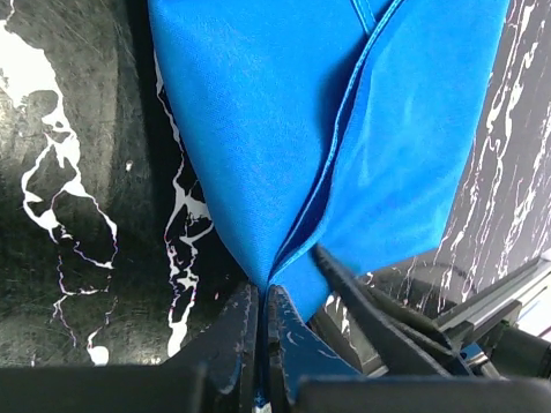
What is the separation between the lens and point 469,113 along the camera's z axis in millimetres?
277

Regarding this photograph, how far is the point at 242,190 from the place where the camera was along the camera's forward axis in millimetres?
155

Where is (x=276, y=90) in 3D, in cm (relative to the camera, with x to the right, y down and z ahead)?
(0.0, -4.2, 16.6)

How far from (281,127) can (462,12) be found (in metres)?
0.145

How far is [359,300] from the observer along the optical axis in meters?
0.187

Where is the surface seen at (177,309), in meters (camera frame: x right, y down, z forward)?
(-0.038, 0.040, 0.174)

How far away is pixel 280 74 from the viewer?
0.167 m

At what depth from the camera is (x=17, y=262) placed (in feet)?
0.411

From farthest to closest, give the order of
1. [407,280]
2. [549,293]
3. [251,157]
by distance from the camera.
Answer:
[549,293] > [407,280] > [251,157]

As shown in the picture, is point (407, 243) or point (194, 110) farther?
point (407, 243)

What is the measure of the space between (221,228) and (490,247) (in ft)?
1.267

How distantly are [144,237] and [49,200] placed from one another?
3.6 centimetres

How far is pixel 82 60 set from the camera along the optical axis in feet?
0.409

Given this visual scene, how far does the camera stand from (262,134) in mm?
162

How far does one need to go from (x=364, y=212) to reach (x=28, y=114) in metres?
0.162

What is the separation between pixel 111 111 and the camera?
0.134m

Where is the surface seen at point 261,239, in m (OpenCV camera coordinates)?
(-0.005, 0.012, 0.161)

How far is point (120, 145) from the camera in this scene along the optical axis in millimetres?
139

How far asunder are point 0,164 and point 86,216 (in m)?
0.028

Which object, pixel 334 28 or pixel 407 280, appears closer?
pixel 334 28

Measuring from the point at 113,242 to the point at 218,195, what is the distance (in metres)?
0.038

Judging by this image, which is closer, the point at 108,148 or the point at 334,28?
the point at 108,148

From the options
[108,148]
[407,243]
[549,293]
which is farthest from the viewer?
[549,293]
